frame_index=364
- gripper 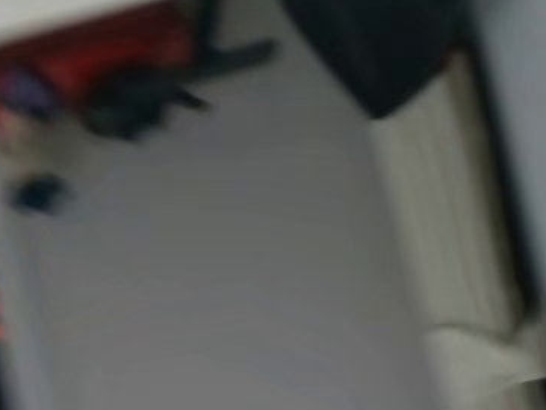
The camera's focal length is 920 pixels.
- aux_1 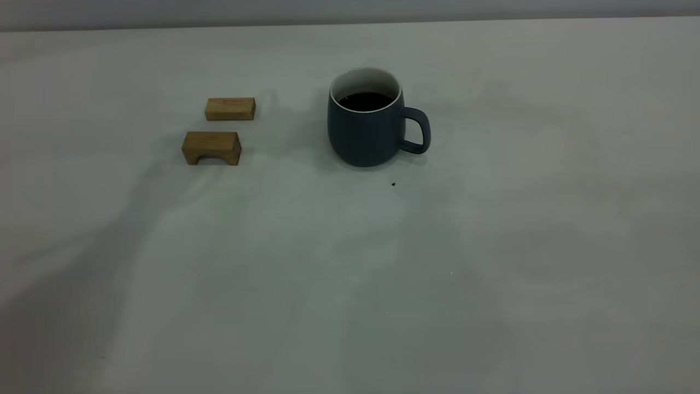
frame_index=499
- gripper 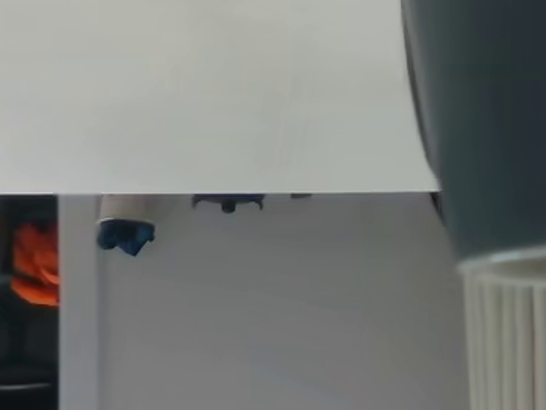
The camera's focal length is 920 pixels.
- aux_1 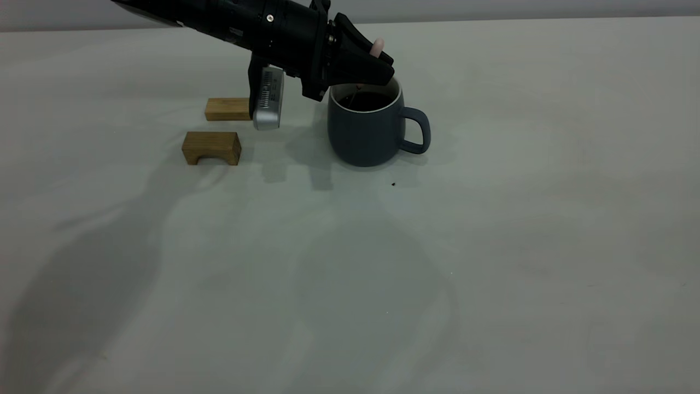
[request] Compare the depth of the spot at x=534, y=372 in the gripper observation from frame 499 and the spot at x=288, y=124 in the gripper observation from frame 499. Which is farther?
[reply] It's the spot at x=534, y=372 in the gripper observation from frame 499.
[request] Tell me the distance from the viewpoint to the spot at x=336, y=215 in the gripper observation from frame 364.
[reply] Looks like 5.0 feet.
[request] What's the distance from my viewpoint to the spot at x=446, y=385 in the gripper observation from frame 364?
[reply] Approximately 4.1 feet.
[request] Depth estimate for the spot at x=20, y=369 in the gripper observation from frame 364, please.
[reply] The camera is 4.9 feet from the spot at x=20, y=369 in the gripper observation from frame 364.
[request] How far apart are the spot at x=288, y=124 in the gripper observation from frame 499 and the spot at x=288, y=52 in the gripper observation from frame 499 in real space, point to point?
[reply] approx 0.4 feet
